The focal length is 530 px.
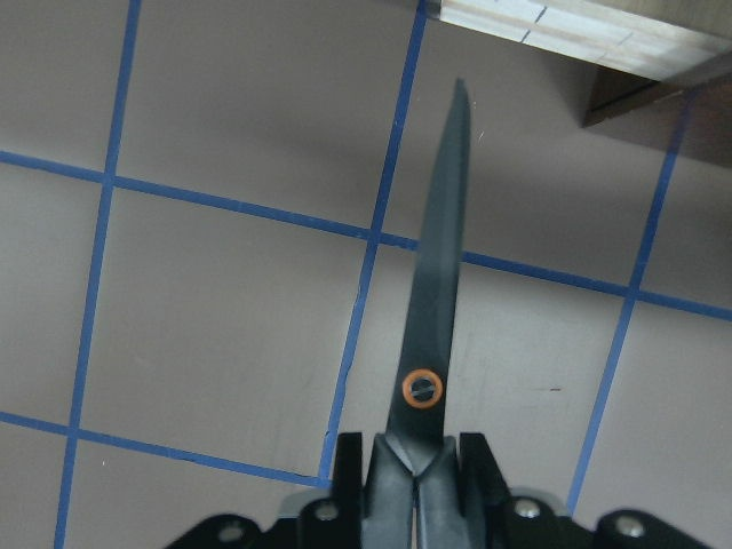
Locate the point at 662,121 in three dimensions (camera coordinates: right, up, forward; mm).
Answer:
(250, 130, 452)

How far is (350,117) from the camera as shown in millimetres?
459

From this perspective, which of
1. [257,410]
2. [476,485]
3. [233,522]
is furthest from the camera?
[257,410]

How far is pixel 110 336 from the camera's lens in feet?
1.60

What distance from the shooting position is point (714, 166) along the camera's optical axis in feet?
1.51

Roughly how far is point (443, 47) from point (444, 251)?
0.35 metres

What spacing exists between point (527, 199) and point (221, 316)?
0.969 feet

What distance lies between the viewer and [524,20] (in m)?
0.32

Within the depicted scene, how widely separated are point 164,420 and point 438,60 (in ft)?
1.35

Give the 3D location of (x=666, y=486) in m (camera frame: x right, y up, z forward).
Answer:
(0.282, -0.204, 0.503)

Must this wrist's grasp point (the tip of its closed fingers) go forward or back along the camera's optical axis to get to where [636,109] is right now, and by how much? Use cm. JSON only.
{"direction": "forward", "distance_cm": 21.0}

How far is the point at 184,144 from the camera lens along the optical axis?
1.521ft

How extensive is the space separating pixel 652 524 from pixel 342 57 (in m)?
0.43

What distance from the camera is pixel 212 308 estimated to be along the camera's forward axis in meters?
0.48

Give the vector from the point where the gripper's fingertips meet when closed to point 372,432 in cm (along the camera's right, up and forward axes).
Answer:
(-1.1, -9.2, 33.8)

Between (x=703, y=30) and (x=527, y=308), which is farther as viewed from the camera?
(x=527, y=308)

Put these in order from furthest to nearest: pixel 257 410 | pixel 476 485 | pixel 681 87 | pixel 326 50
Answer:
1. pixel 257 410
2. pixel 326 50
3. pixel 681 87
4. pixel 476 485

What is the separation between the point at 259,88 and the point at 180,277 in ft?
0.60

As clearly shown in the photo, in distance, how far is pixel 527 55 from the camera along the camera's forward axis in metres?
0.45

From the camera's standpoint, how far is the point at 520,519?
0.359 feet

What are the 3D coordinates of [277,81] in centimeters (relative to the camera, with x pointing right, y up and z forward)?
(-8.1, 16.5, 45.6)

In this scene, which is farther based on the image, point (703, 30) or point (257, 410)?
point (257, 410)

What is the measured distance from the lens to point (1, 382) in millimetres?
495

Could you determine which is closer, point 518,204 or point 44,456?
point 518,204

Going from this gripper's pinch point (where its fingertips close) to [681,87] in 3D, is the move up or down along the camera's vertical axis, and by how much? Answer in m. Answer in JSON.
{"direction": "up", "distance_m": 0.172}

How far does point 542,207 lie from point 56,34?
44.7 centimetres

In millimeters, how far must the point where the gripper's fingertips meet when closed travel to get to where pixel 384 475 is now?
20
